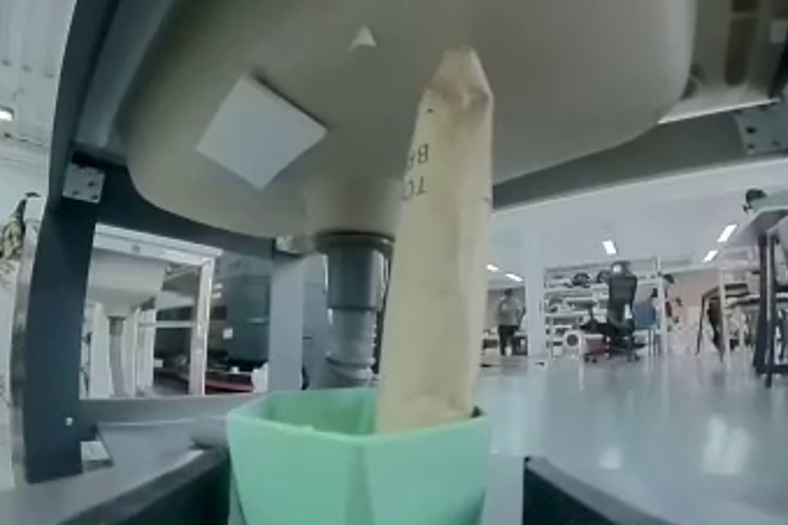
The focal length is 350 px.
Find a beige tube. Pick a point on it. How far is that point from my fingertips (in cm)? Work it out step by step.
Where the fingertips would meet: pixel (356, 456), depth ≈ 10.7 cm
Beige tube: pixel (438, 240), depth ≈ 9.5 cm
Ahead = object depth - fingertip depth = 9.5 - 10.7 = -1.2 cm
Right of the fingertips ≈ 2.3 cm
Down from the fingertips ≈ -6.7 cm
Total distance = √(ahead² + right² + down²) = √((-1.2)² + 2.3² + (-6.7)²) = 7.2 cm
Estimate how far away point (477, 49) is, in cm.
12.8
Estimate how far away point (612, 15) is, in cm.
10.4
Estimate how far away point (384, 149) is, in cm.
19.3
